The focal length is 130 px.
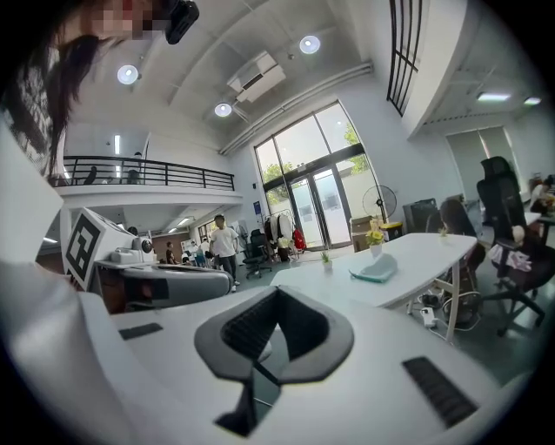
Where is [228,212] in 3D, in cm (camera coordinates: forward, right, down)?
(527.7, -206.0, -39.8)

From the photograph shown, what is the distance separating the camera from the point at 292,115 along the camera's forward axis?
3.517 metres

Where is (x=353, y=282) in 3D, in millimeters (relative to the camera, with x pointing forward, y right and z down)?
(516, 344, 273)

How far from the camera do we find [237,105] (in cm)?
345.3

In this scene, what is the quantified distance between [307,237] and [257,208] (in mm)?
1946

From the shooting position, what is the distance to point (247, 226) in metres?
4.790

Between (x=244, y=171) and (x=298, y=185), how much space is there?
219.3 cm

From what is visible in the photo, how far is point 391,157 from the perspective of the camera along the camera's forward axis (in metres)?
2.370

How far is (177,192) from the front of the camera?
120.03 inches

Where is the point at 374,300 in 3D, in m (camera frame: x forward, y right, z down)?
(0.355, 0.335, 0.270)

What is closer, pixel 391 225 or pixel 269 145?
pixel 391 225

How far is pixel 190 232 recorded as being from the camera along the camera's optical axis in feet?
18.091

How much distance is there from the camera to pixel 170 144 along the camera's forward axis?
3024 mm

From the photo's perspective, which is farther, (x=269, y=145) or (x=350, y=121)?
(x=269, y=145)

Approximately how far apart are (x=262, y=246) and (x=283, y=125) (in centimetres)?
405.5

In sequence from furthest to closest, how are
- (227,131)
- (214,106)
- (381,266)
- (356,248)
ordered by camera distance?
(227,131)
(214,106)
(356,248)
(381,266)

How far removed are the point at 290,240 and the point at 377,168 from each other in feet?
10.168

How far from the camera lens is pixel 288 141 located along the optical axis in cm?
402.5

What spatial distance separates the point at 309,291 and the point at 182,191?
4045 mm

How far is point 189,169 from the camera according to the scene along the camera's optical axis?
11.596 ft

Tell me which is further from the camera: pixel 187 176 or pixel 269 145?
pixel 269 145

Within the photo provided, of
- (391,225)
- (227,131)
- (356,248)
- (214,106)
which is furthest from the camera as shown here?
(227,131)

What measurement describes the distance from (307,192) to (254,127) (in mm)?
2903
